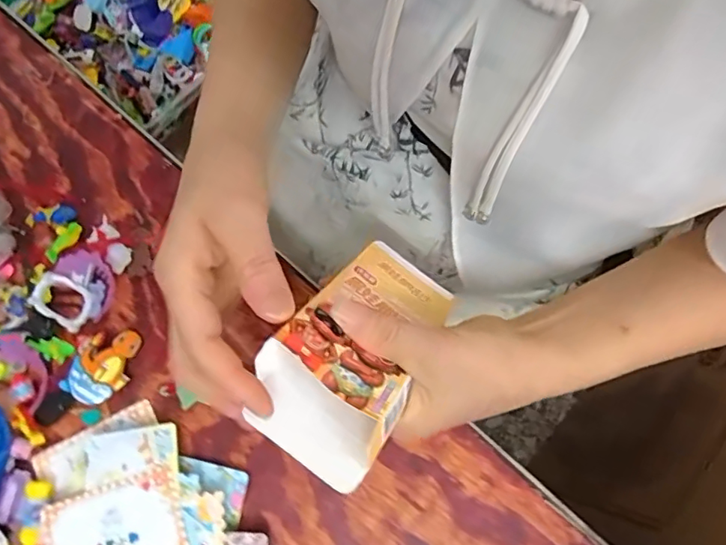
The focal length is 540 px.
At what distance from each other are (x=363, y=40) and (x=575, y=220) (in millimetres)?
149

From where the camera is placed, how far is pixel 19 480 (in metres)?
0.347

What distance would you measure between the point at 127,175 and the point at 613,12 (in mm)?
346

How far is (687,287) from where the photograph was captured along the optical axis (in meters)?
0.320

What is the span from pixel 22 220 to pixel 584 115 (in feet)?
1.287

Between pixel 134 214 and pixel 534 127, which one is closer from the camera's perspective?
pixel 534 127

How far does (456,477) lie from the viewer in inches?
14.39

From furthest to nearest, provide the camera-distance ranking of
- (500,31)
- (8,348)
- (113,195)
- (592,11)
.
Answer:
(113,195) > (8,348) > (500,31) > (592,11)

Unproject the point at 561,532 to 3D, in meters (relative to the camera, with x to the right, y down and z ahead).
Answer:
(0.128, 0.169, 0.360)

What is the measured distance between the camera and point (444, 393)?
11.13 inches

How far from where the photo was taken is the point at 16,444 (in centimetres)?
34.5

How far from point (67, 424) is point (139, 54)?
54.2cm

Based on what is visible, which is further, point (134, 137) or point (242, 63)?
point (134, 137)

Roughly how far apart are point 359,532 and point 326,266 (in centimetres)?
21.1

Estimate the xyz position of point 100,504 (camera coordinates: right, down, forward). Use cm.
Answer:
(-17.0, 15.0, 33.6)

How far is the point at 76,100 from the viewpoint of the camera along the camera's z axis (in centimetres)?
42.6

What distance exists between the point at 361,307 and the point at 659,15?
0.566 feet

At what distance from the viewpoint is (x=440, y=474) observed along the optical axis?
364 mm

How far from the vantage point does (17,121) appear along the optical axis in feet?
1.383

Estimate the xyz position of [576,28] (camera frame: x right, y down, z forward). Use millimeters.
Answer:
(81, -94, 213)

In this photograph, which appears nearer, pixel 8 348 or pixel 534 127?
pixel 534 127

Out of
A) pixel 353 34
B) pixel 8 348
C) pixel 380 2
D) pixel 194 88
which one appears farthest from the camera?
pixel 194 88

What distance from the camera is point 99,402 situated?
0.365m
